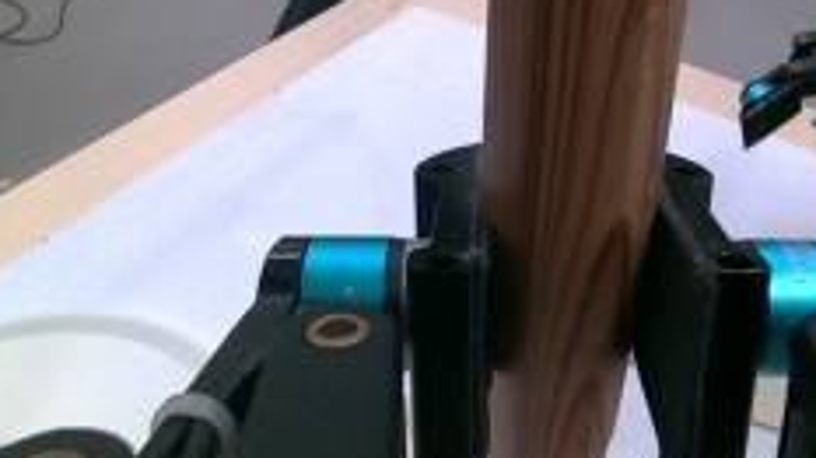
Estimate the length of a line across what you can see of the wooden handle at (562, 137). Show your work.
Physical span ~ 1.9 cm
Edges: (486, 129), (664, 149)
Span in pixels = sqrt((664 - 486)**2 + (149 - 129)**2) = 179 px
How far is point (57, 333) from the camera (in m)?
0.372
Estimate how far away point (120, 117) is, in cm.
154.6
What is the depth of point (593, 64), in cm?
7.5
